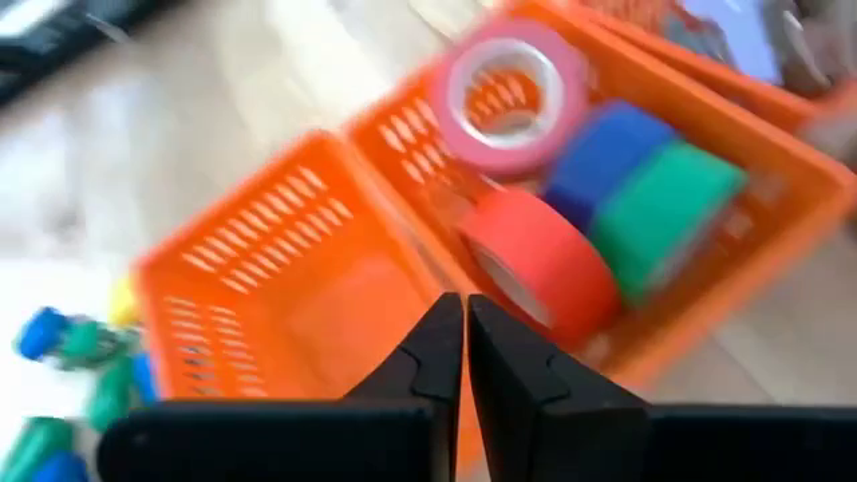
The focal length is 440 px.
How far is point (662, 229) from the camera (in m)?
0.133
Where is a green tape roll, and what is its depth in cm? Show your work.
Pixel: (667, 202)
Endpoints: (611, 268), (709, 152)
Size in pixels = √((709 − 611)² + (268 − 152)²) = 152 px
Actual size ≈ 4.8 cm
Depth = focal length × actual size ÷ size in pixels = 440 × 4.8 ÷ 152 = 13.9 cm
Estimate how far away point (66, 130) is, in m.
0.374
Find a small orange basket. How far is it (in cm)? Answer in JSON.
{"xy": [289, 287], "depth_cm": 23.4}
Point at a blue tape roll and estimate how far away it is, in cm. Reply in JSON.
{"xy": [623, 135], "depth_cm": 14.9}
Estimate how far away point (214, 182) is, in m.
0.290
